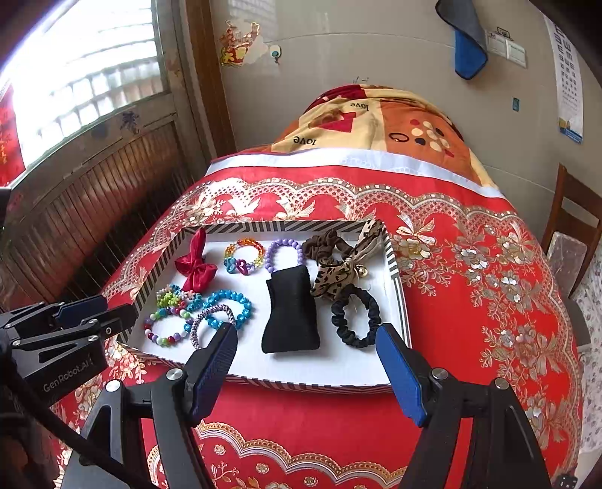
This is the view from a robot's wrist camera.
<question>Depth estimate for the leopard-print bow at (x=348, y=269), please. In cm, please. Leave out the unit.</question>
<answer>27.9</answer>
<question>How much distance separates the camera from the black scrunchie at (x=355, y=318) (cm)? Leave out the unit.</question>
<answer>25.4</answer>
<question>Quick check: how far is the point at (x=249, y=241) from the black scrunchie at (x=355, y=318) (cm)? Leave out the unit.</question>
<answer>20.3</answer>
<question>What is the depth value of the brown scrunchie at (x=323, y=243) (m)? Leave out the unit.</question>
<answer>0.317</answer>
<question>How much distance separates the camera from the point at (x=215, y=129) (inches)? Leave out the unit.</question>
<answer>27.3</answer>
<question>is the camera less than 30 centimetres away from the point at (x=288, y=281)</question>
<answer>Yep</answer>
